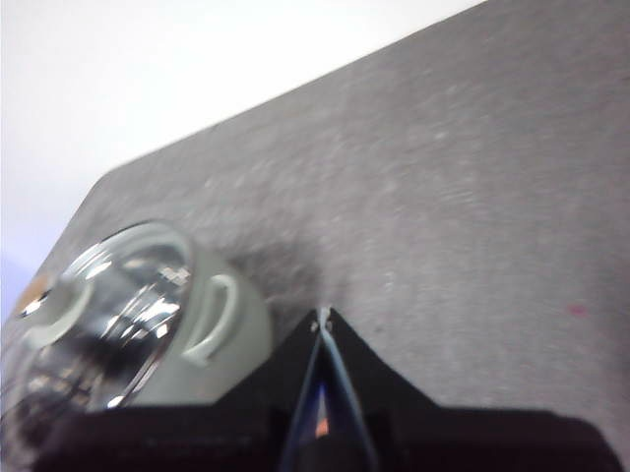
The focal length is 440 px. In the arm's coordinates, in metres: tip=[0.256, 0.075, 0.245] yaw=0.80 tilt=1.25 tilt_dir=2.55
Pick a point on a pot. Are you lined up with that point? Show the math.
Pot: pixel (148, 325)
Going straight down, the gripper lands: below the picture
Gap right in the picture ≈ -0.306 m
Gap up in the picture ≈ 0.212 m
Picture right, in the arm's axes = (cos(yaw), sin(yaw)) = (cos(0.80), sin(0.80)) = (0.697, 0.717)
Picture up, in the arm's axes = (-sin(yaw), cos(yaw)) = (-0.717, 0.697)
Move = gap right * picture right + gap up * picture up = -0.306 * (0.697, 0.717) + 0.212 * (-0.717, 0.697) = (-0.365, -0.072) m
New position = tip + move = (0.256, 0.075) + (-0.365, -0.072) = (-0.109, 0.003) m
Length of the move = sqrt((-0.365)^2 + (-0.072)^2) = 0.372 m
Lined up (within 0.02 m)? 0.372 >= 0.02, so no
